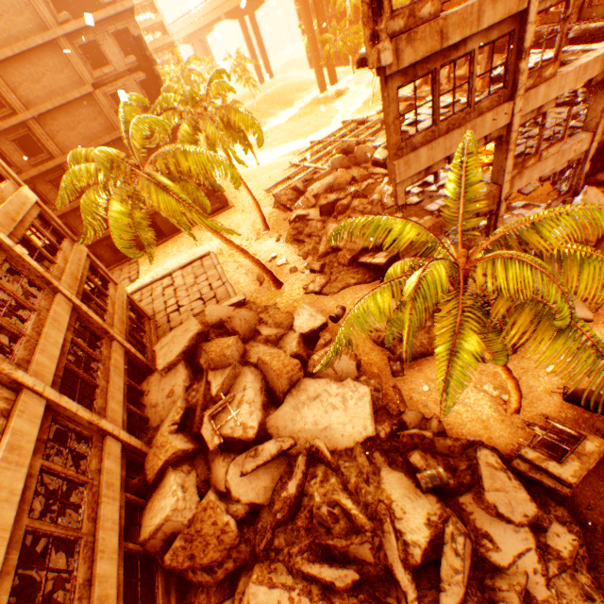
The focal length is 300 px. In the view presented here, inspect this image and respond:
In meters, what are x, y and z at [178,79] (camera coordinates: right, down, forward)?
(-18.87, -34.06, 46.28)

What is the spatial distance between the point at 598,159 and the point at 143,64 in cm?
3249

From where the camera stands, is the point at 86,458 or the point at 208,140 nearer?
the point at 86,458

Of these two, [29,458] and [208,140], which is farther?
[208,140]

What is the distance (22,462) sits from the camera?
6844mm

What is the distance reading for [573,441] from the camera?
8891 mm

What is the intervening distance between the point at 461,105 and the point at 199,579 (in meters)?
18.4

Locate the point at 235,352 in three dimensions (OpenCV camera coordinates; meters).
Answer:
(-2.77, 2.11, 12.59)

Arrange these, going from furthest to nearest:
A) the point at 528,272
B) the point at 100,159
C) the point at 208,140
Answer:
the point at 208,140
the point at 100,159
the point at 528,272

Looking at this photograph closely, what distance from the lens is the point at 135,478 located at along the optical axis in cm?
1037

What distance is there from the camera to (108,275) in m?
16.8

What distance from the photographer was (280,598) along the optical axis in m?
7.67

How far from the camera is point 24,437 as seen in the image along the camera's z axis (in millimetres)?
7203

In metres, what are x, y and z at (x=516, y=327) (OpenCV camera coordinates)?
(3.94, 0.46, 5.54)

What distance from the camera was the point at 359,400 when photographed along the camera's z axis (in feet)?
38.0

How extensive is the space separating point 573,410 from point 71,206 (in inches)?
1336

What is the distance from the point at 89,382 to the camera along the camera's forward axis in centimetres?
1076

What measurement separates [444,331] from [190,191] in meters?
12.9

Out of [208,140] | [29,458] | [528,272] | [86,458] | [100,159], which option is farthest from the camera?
[208,140]

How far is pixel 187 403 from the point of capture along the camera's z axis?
1241 cm

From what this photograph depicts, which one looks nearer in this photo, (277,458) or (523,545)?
(523,545)

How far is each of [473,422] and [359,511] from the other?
5138mm

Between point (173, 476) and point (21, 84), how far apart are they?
91.2ft
